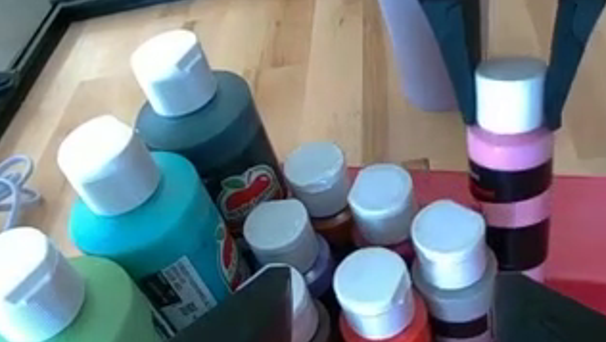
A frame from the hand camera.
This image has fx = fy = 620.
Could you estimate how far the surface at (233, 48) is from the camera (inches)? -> 21.6 in
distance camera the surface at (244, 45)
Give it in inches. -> 21.6 in
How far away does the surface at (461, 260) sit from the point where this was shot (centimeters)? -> 21.9 cm
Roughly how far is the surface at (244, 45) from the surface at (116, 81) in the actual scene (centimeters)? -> 12.0 cm
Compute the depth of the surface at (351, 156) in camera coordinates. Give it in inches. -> 16.3 in
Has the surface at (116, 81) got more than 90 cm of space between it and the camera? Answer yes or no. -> no
